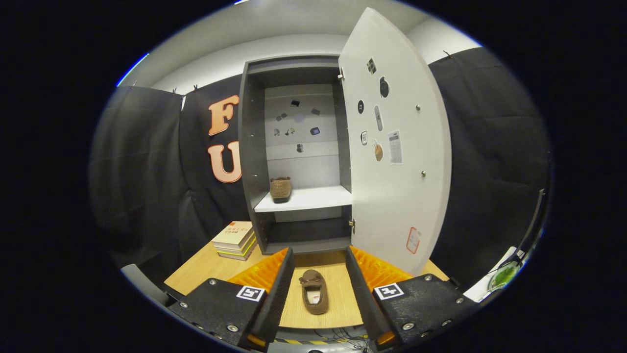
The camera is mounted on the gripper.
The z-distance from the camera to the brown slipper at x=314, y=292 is 38.9 centimetres.
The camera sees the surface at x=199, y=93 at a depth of 82.3 centimetres.
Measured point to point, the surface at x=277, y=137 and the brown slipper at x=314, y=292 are 74.0 centimetres apart.
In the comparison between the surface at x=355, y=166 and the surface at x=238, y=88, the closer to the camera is the surface at x=355, y=166.
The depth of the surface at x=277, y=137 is 71.7 centimetres.
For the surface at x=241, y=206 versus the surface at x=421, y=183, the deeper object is the surface at x=241, y=206.
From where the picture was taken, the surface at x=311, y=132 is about 72.9 centimetres away.
